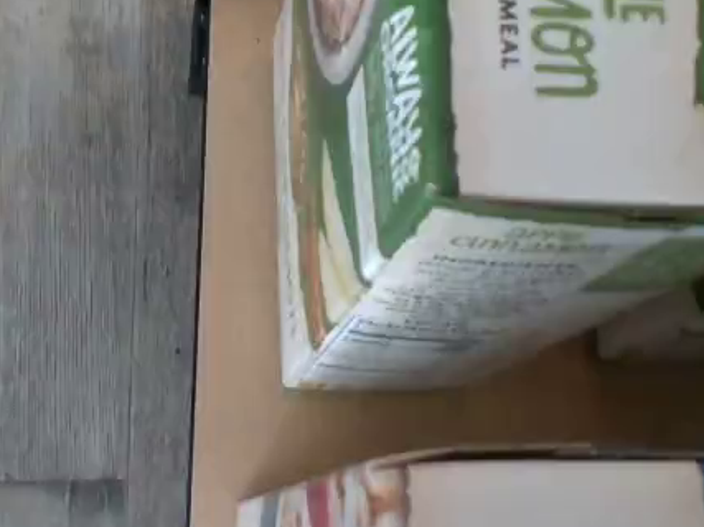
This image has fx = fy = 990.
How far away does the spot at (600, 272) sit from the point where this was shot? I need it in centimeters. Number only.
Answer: 18
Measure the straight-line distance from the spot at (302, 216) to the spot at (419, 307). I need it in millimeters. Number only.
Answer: 68
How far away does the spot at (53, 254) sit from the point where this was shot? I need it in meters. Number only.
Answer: 0.42
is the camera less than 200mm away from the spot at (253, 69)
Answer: no
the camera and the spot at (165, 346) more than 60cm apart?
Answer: no
